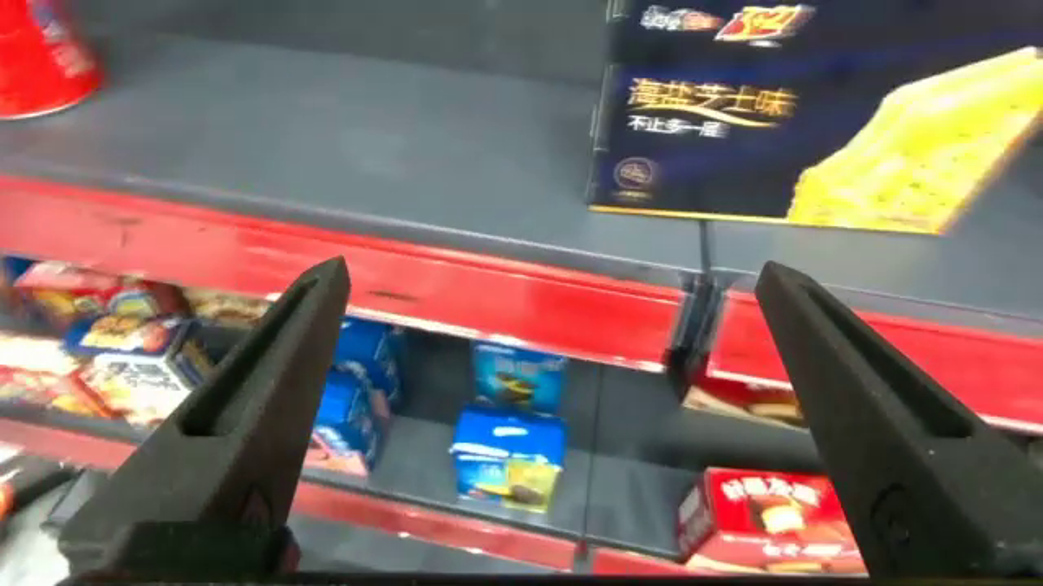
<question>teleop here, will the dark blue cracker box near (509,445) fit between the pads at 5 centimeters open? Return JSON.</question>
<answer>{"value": false}</answer>
